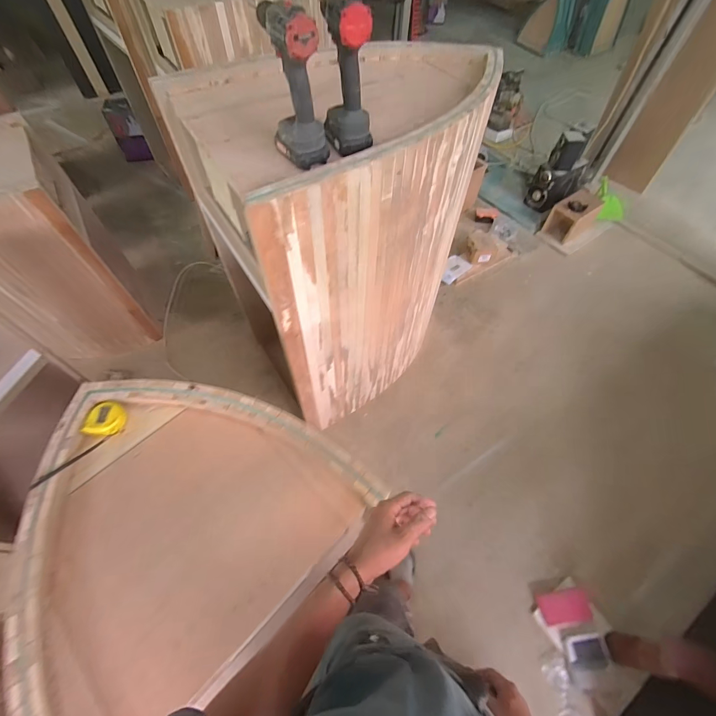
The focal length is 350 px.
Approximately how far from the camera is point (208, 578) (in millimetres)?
620

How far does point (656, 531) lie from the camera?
1.322m

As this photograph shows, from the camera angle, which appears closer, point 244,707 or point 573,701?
point 244,707

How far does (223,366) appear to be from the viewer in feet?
7.445

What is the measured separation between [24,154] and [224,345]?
1.249 metres

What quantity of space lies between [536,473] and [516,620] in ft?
1.948

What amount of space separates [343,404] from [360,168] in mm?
1090

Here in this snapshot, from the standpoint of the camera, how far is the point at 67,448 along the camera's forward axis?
2.323 feet

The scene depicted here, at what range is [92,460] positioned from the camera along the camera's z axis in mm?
710

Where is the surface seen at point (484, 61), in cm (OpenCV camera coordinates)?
(39.3, -92.5, 107.8)

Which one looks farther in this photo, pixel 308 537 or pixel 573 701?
pixel 573 701

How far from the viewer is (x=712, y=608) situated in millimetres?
1202

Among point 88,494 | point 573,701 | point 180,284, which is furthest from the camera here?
point 180,284

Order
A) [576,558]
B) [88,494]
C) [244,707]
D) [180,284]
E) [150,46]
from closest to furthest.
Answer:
[244,707] → [88,494] → [576,558] → [150,46] → [180,284]

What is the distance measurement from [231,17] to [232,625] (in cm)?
197.3

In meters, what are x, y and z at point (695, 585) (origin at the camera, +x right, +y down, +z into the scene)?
(1.190, 0.804, 1.221)

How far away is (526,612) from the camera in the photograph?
1.301 meters

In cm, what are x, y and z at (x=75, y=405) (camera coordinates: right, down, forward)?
(-60.6, 10.3, 74.3)

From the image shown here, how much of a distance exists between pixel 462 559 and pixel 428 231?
1281 mm

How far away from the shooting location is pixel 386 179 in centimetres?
74.6

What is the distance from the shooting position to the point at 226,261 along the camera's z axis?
143.3cm

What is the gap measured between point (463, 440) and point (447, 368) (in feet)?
1.368

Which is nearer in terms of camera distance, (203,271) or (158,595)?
(158,595)
